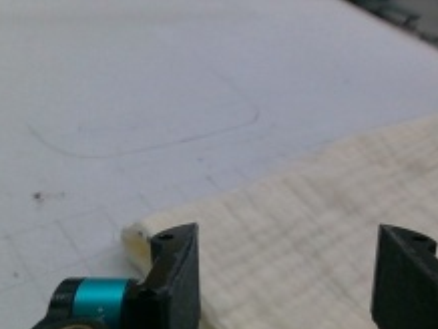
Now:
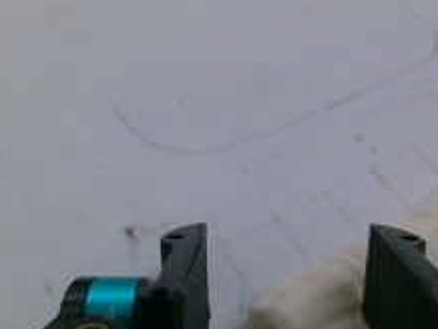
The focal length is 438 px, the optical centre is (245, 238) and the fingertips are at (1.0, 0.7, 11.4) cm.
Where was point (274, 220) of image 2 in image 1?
[139, 197]
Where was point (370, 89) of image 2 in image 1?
[210, 134]
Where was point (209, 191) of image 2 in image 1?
[96, 179]
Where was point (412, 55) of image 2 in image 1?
[240, 119]
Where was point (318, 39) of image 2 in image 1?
[178, 102]
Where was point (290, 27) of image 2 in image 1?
[159, 92]
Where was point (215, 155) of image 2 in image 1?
[102, 159]
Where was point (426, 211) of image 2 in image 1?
[238, 199]
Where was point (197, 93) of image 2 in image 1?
[91, 123]
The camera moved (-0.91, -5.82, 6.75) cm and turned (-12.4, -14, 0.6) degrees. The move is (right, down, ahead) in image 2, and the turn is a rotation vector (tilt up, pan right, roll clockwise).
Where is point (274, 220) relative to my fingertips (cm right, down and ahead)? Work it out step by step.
Same point in image 1: (139, 197)
Lens distortion: small
With the camera's turn undone = (139, 197) rotated by (12.4, 14, -0.6) degrees = (245, 101)
Disparity in y = 101 - 220 = -119 px
Pixels from centre = 101 - 238 = -137 px
Depth = (focal length · move down - pixels from centre · move ahead) / disparity = (438 · (-5.82) - (-137) · 6.75) / (-119) = (-2549.16 - (-924.75)) / (-119) = -1624.41 / (-119) = 13.7 cm
Right of the camera = (x - centre x) · depth / focal length = (274 - 245) · 13.7 / 438 = 0.9 cm
Down from the camera = (y - centre y) · depth / focal length = (220 - 238) · 13.7 / 438 = -0.6 cm
Offset = (right, down, depth) - fingertips = (0.9, -0.6, 13.7) - (1.0, 0.7, 11.4) = (-0.1, -1.3, 2.3) cm
Between the fingers? no
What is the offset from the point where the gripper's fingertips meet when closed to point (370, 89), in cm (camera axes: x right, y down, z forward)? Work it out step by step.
Same point in image 1: (210, 134)
Lens distortion: small
With the camera's turn undone = (210, 134) rotated by (12.4, 14, -0.6) degrees = (318, 24)
Disparity in y = 24 - 89 = -65 px
Pixels from centre = 24 - 238 = -214 px
Depth = (focal length · move down - pixels from centre · move ahead) / disparity = (438 · (-5.82) - (-214) · 6.75) / (-65) = (-2549.16 - (-1444.5)) / (-65) = -1104.66 / (-65) = 17.0 cm
Right of the camera = (x - centre x) · depth / focal length = (370 - 245) · 17.0 / 438 = 4.9 cm
Down from the camera = (y - centre y) · depth / focal length = (89 - 238) · 17.0 / 438 = -5.8 cm
Offset = (right, down, depth) - fingertips = (4.9, -5.8, 17.0) - (1.0, 0.7, 11.4) = (3.9, -6.5, 5.6) cm
Between the fingers? no
